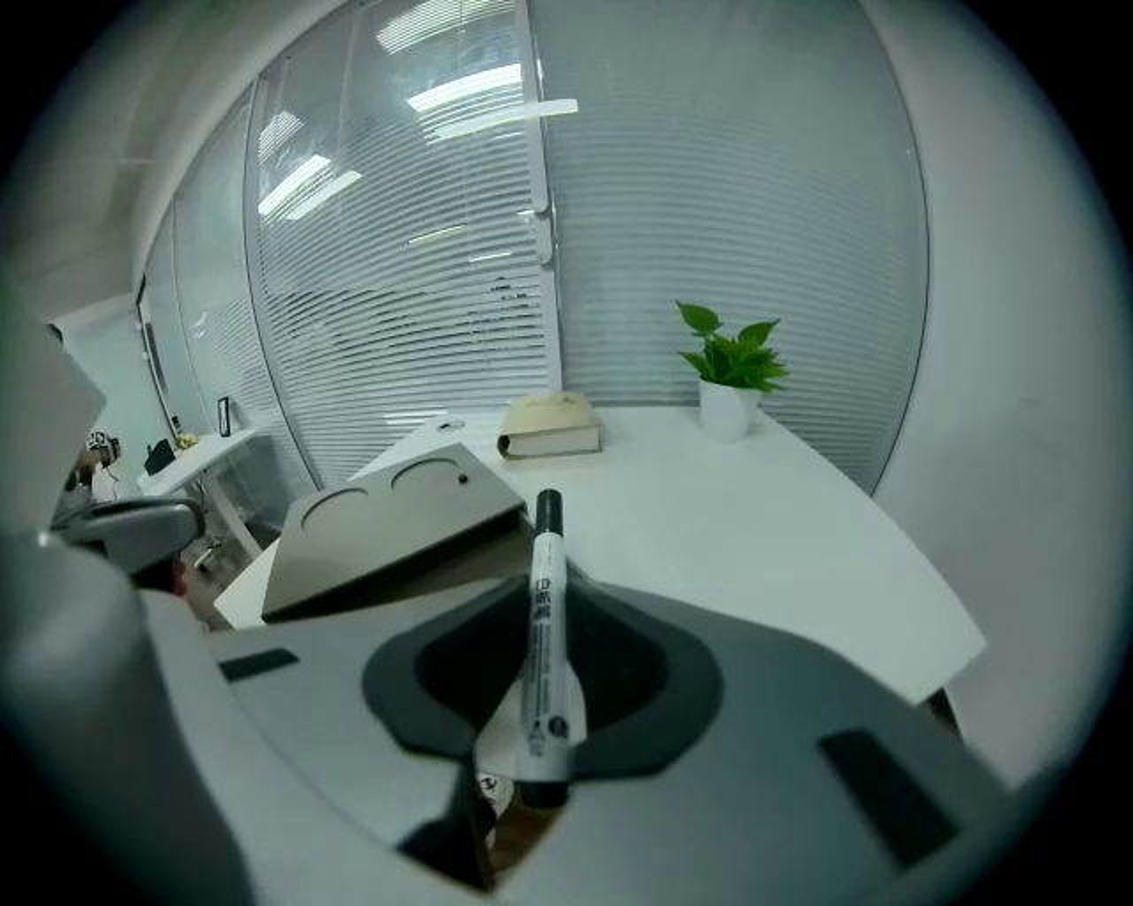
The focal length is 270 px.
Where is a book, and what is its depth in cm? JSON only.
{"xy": [549, 423], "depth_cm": 40.5}
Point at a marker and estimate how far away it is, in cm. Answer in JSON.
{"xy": [544, 652], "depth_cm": 9.1}
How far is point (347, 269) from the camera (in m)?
0.516
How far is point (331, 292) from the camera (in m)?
0.547
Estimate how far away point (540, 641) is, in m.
0.095
